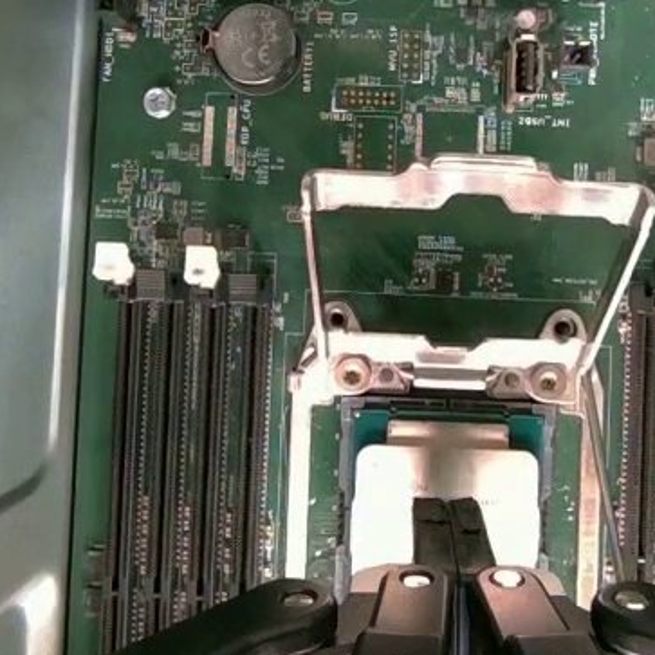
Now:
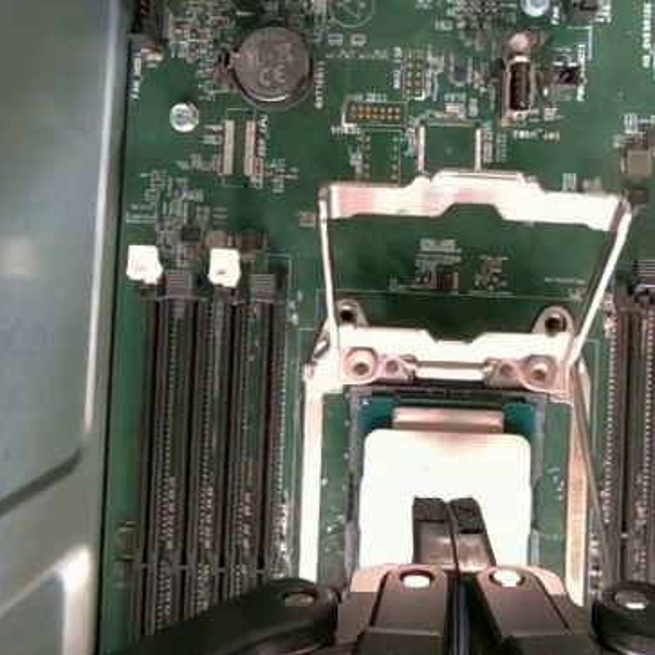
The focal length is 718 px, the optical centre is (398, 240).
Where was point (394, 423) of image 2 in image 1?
[388, 437]
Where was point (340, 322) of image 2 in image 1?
[329, 326]
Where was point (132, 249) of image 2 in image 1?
[100, 247]
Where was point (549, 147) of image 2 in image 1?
[558, 135]
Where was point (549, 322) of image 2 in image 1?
[558, 326]
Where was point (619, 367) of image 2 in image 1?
[636, 375]
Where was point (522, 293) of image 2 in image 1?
[529, 295]
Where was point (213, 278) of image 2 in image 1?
[190, 278]
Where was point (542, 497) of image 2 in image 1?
[551, 518]
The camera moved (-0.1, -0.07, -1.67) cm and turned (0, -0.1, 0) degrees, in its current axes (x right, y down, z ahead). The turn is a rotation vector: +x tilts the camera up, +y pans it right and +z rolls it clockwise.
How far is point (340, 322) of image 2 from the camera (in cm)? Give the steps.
Match in image 1: (329, 326)
Lens distortion: small
With the camera's turn undone = (329, 326) rotated by (0, 0.1, 0) degrees = (330, 326)
Parallax in x = 330 - 340 = -10 px
Pixels from centre = 330 - 398 = -68 px
Depth = (focal length * move right - pixels from centre * move ahead) / parallax = (718 * (-0.1) - (-68) * (-1.67)) / (-10) = (-71.8 - 113.56) / (-10) = -185.36 / (-10) = 18.5 cm
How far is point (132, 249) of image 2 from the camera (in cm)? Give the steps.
Match in image 1: (100, 247)
Lens distortion: small
With the camera's turn undone = (100, 247) rotated by (0, 0.1, 0) degrees = (101, 247)
Parallax in x = 101 - 132 = -31 px
Pixels from centre = 101 - 398 = -297 px
Depth = (focal length * move right - pixels from centre * move ahead) / parallax = (718 * (-0.1) - (-297) * (-1.67)) / (-31) = (-71.8 - 495.99) / (-31) = -567.79 / (-31) = 18.3 cm
